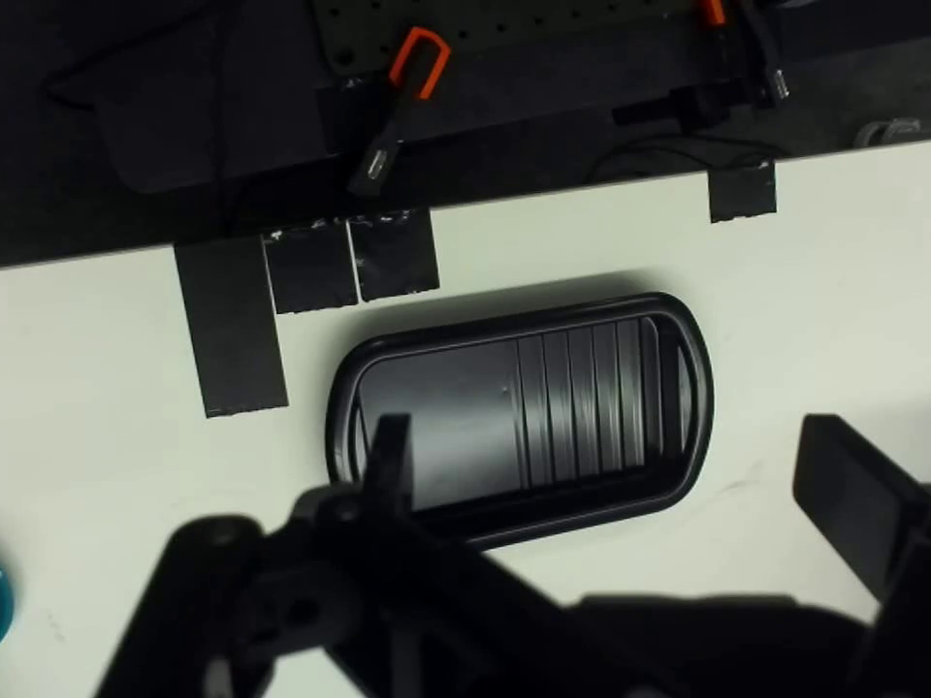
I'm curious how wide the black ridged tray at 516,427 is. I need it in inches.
Approx. 5.9 inches.
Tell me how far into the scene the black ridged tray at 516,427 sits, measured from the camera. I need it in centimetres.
Approx. 48.0 centimetres.
